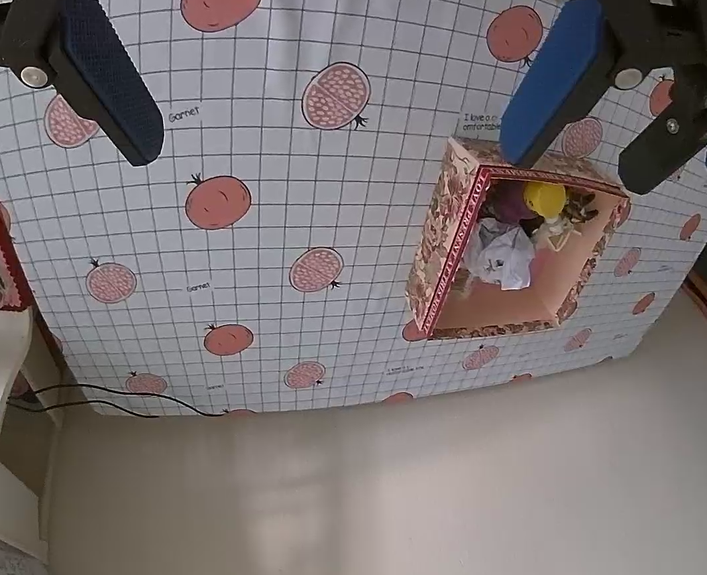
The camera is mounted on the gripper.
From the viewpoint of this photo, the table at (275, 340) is 0.57 metres away.
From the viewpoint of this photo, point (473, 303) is 0.55 metres away.
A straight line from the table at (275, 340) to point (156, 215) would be 0.25 metres long.
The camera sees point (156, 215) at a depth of 0.40 metres.
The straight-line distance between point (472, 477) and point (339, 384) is 0.33 metres.
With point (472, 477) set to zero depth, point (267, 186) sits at -0.30 metres.
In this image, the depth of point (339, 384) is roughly 0.67 metres.
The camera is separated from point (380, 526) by 0.62 metres.
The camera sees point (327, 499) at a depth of 0.64 metres.
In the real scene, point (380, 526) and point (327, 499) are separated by 0.11 metres, point to point.
